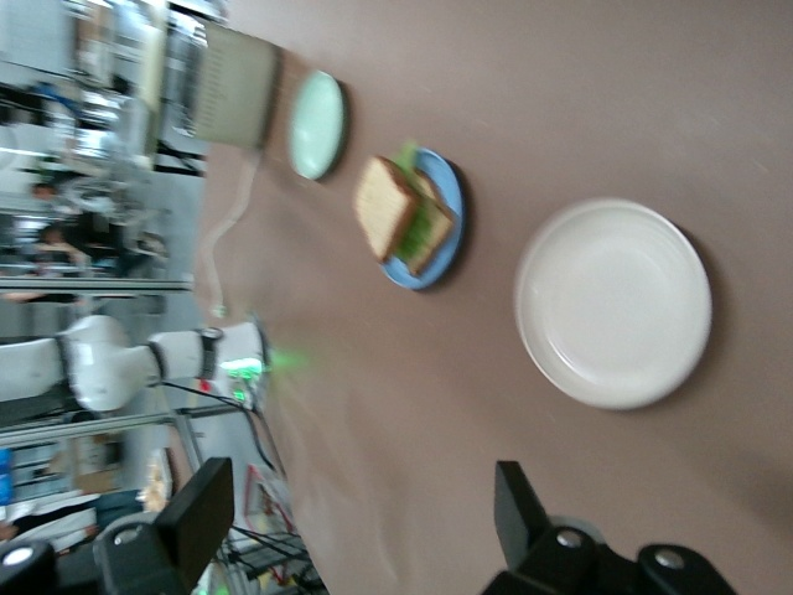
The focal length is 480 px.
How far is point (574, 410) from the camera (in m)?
0.523
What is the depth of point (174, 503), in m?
0.122
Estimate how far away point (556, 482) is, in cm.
53.7
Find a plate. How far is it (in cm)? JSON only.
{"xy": [612, 291], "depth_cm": 48.4}
